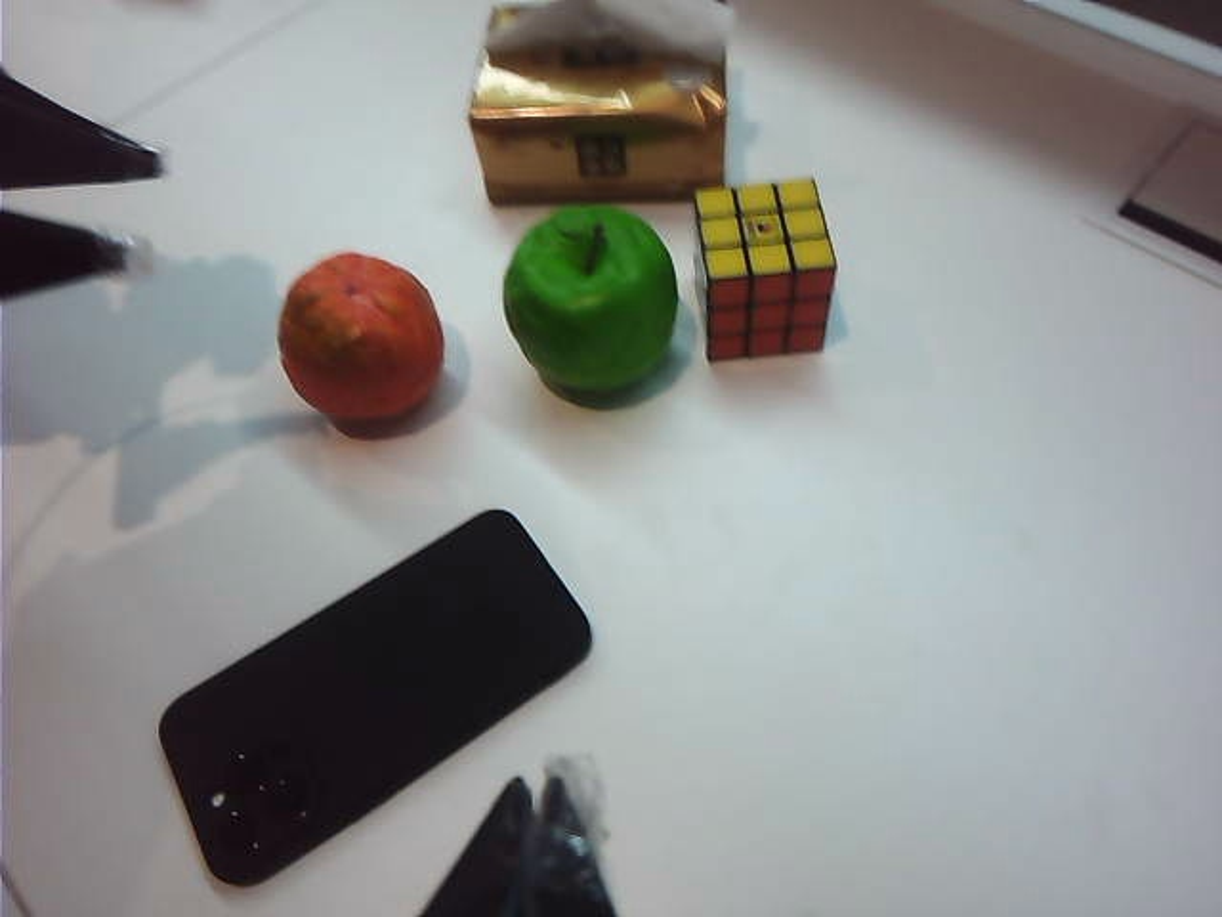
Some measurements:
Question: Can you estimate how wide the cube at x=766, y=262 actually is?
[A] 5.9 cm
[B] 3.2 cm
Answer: A

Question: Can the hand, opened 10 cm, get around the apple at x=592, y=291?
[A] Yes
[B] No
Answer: A

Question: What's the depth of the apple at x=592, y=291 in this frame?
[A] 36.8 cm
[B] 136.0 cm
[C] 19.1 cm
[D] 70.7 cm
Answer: A

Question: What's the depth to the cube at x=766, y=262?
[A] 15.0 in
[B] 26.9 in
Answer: A

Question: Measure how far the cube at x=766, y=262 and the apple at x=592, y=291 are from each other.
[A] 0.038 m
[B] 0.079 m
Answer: B

